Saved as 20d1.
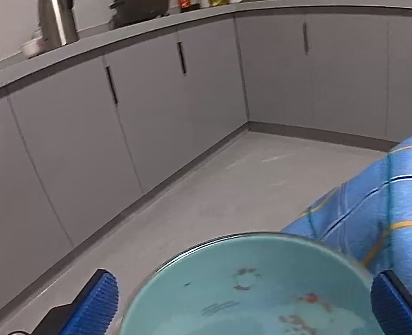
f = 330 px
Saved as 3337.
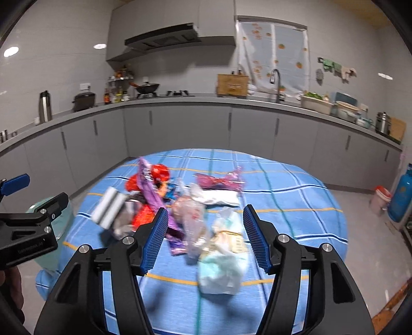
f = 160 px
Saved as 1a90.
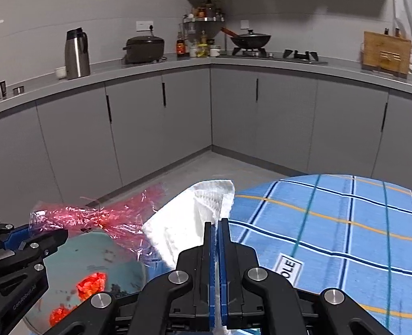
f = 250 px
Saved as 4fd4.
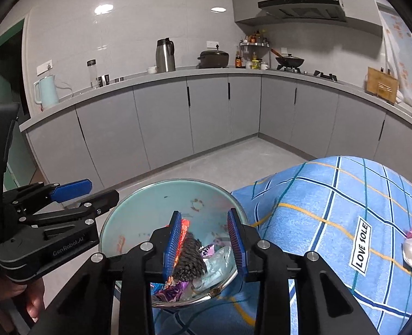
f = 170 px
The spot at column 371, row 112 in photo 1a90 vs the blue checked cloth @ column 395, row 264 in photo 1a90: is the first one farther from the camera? yes
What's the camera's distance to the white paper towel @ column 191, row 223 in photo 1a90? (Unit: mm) 147 millimeters
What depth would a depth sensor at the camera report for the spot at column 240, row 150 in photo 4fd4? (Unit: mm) 1626 millimeters
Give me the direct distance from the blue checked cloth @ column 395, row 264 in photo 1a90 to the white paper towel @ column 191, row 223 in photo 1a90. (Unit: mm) 338 millimeters
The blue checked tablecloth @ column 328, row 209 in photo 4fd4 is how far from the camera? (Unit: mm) 195 millimeters
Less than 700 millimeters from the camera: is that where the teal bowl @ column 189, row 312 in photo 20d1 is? yes
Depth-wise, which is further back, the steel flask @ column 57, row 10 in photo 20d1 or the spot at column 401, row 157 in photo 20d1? the steel flask @ column 57, row 10 in photo 20d1
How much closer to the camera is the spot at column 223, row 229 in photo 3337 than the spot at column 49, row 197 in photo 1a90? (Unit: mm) 915 millimeters
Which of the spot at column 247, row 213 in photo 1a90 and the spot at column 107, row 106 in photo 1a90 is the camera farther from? the spot at column 107, row 106 in photo 1a90
